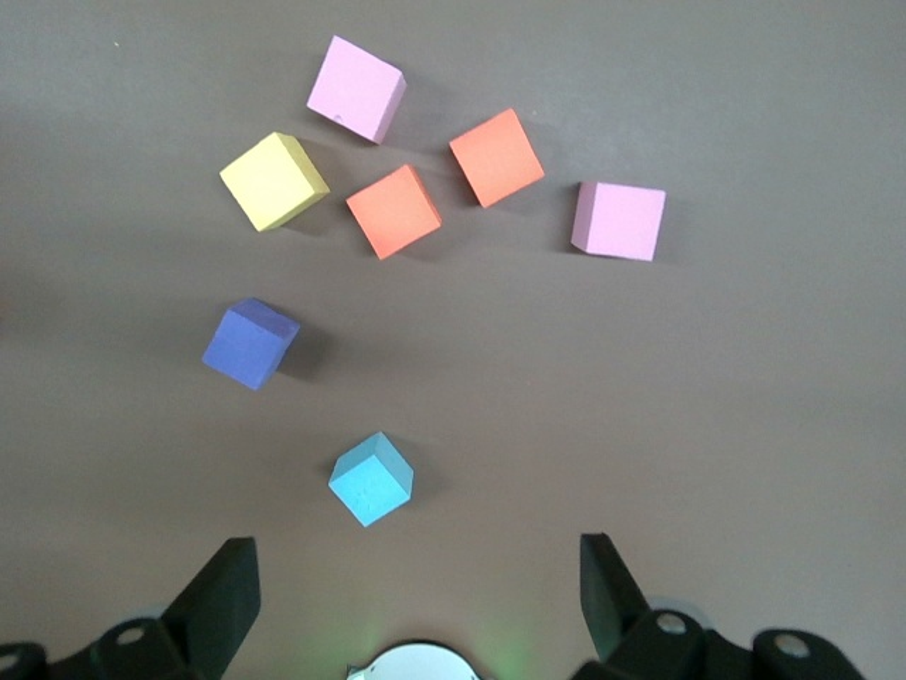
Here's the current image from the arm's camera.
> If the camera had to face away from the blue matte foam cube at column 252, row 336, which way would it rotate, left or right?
right
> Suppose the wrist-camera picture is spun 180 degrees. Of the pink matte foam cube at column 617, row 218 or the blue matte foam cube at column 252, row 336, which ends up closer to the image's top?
the blue matte foam cube
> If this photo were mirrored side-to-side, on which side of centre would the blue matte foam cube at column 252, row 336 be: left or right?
right
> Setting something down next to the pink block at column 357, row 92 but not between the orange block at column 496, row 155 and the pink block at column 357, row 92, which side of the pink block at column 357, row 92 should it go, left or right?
left
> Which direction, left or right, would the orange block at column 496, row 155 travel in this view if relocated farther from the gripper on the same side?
right
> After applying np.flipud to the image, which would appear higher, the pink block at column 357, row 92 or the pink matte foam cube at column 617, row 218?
the pink matte foam cube
